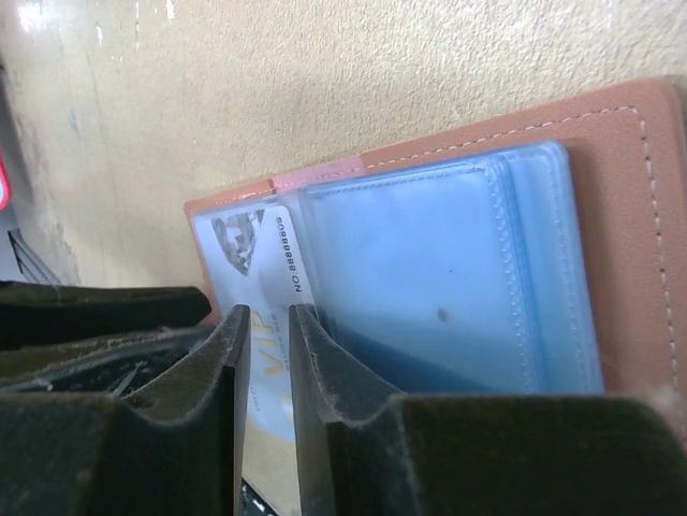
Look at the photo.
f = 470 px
To bring the tool in line with the card holder at pixel (444,252), nudge it right.
